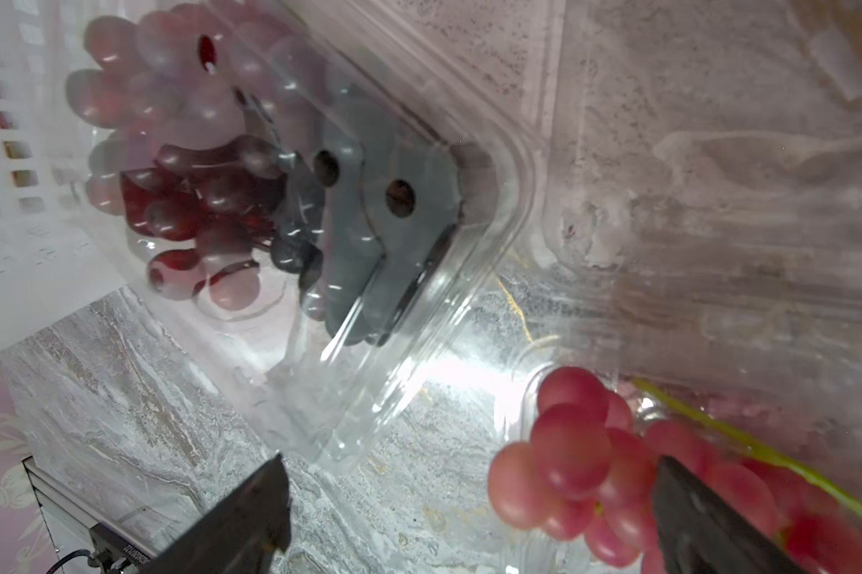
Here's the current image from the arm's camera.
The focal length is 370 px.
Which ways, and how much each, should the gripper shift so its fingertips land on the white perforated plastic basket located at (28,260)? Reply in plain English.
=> It needs 7.2 inches to the left, 0.9 inches up and 3.0 inches forward.
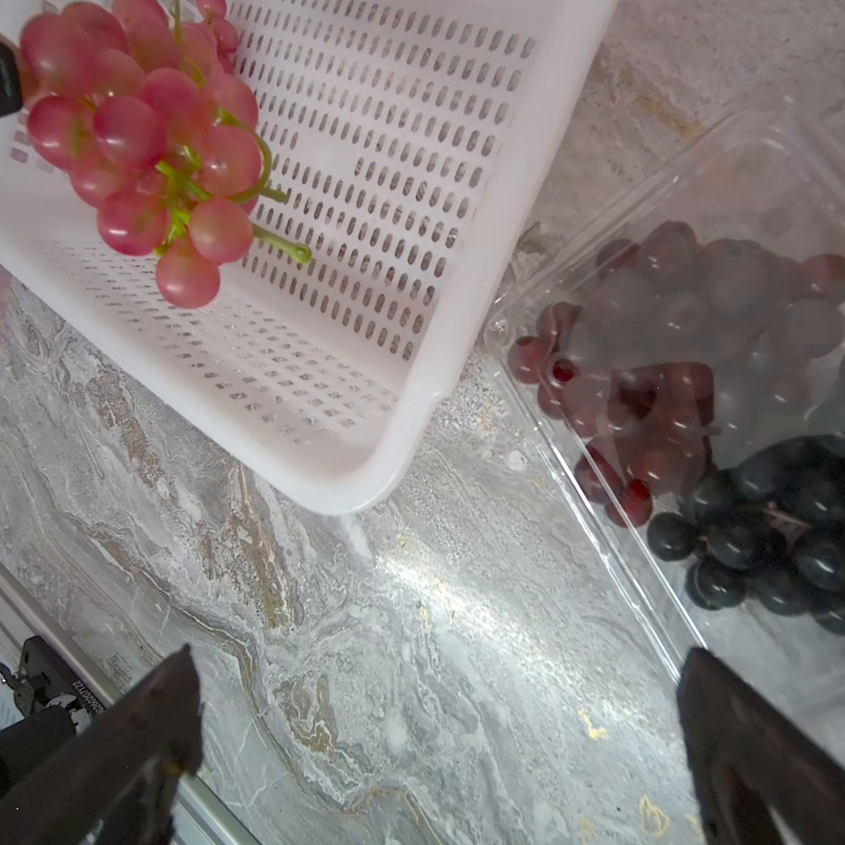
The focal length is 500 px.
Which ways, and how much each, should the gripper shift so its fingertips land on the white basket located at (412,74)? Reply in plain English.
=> It needs 0.5 inches to the left, 4.6 inches up and 10.5 inches forward.
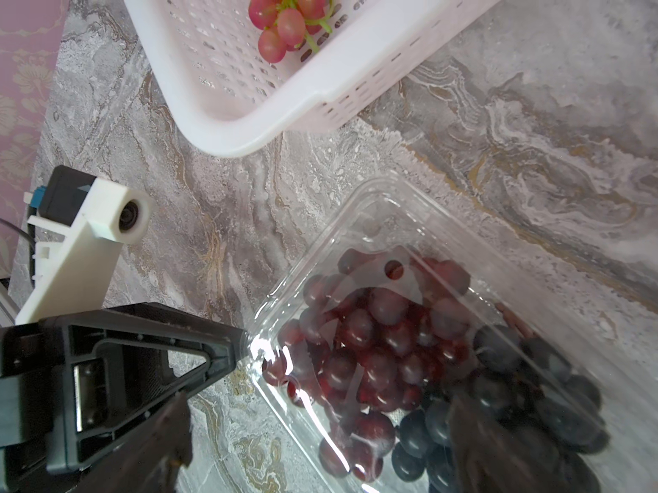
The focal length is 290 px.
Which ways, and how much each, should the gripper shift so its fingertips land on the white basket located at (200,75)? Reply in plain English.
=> It needs 2.2 inches to the left, 3.8 inches up and 3.8 inches forward.
